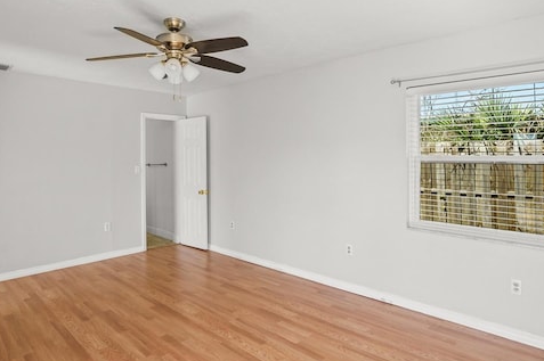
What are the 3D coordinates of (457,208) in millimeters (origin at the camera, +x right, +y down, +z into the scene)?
(1669, 252, 3286)

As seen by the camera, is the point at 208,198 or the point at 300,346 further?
the point at 208,198

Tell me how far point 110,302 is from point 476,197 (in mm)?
3566

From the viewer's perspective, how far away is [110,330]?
9.87 feet

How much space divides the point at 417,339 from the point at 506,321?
728 mm

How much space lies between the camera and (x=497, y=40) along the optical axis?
9.38 feet

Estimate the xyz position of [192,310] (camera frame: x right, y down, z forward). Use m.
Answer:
(-0.75, 1.21, 3.42)

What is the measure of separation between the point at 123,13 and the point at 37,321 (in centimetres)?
270

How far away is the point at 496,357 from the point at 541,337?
44cm

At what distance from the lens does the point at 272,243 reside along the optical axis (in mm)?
4712

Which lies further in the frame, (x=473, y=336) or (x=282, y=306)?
(x=282, y=306)

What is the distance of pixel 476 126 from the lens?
3.12 metres

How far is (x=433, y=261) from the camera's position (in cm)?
331

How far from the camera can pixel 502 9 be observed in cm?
257

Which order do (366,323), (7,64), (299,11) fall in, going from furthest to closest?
1. (7,64)
2. (366,323)
3. (299,11)

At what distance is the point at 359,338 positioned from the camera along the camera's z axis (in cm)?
291

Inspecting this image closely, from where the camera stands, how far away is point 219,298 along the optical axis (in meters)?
3.70

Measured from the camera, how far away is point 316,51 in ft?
11.7

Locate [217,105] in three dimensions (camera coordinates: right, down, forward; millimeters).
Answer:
(-828, -1140, 5372)

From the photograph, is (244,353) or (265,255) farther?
(265,255)

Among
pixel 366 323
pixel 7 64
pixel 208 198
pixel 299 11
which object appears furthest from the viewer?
pixel 208 198

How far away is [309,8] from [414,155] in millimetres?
1712

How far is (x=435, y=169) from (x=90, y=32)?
3.25m
